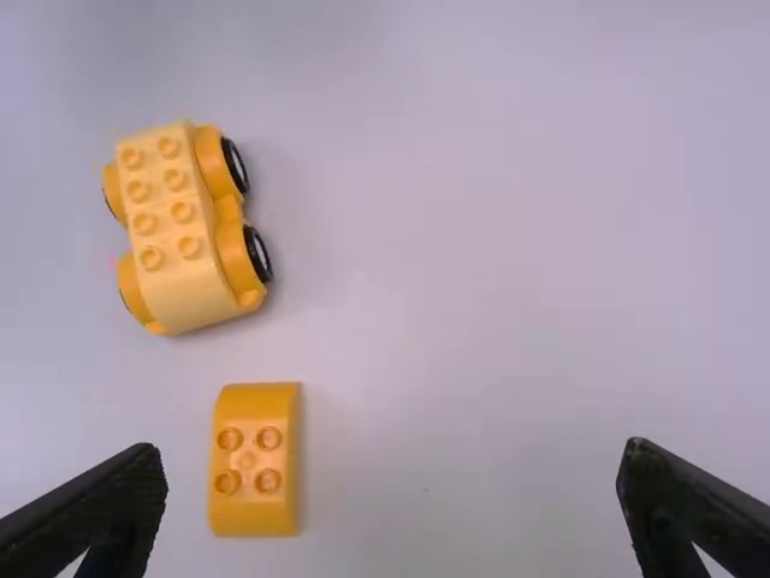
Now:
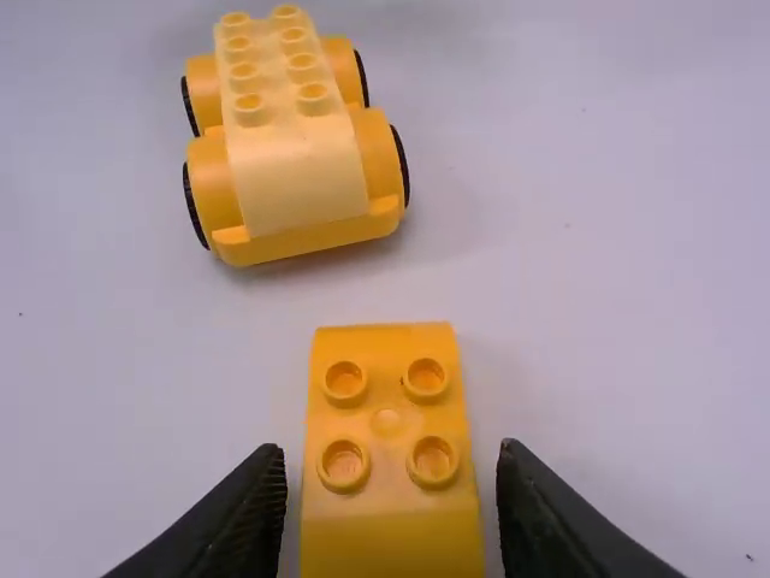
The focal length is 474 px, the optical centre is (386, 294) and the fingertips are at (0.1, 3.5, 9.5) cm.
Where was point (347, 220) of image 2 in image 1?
[225, 311]
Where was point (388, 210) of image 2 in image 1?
[252, 300]
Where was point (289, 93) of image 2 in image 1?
[172, 242]
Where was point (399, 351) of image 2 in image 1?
[258, 421]
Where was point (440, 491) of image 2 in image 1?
[270, 494]
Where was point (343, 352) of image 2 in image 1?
[228, 421]
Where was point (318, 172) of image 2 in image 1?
[198, 295]
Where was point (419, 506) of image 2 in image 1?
[259, 501]
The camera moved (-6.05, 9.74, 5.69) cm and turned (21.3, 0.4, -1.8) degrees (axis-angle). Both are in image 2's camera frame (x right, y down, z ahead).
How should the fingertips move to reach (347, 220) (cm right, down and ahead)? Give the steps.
Match in image 1: (225, 311)
Lens distortion: small
Without the rotation = (225, 311) rotated by (-21.3, -0.4, 1.8) degrees = (204, 493)
Disparity in y = 493 - 220 = 273 px
Pixels from centre = 493 - 294 = 199 px
Depth = (focal length * move down - pixels from centre * move ahead) / disparity = (474 * 9.74 - 199 * 5.69) / 273 = (4616.76 - 1132.31) / 273 = 3484.45 / 273 = 12.8 cm
Right of the camera = (x - centre x) * depth / focal length = (347 - 386) * 12.8 / 474 = -1.1 cm
Down from the camera = (y - centre y) * depth / focal length = (220 - 294) * 12.8 / 474 = -2.0 cm
Offset = (right, down, depth) - fingertips = (-1.1, -2.0, 12.8) - (0.1, 3.5, 9.5) = (-1.2, -5.5, 3.3) cm
Between the fingers? no
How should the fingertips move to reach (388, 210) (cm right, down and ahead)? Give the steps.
Match in image 1: (252, 300)
Lens distortion: small
Without the rotation = (252, 300) rotated by (-21.3, -0.4, 1.8) degrees = (235, 481)
Disparity in y = 481 - 210 = 271 px
Pixels from centre = 481 - 294 = 187 px
Depth = (focal length * move down - pixels from centre * move ahead) / disparity = (474 * 9.74 - 187 * 5.69) / 271 = (4616.76 - 1064.03) / 271 = 3552.73 / 271 = 13.1 cm
Right of the camera = (x - centre x) * depth / focal length = (388 - 386) * 13.1 / 474 = 0.1 cm
Down from the camera = (y - centre y) * depth / focal length = (210 - 294) * 13.1 / 474 = -2.3 cm
Offset = (right, down, depth) - fingertips = (0.1, -2.3, 13.1) - (0.1, 3.5, 9.5) = (0.0, -5.8, 3.6) cm
Between the fingers? no
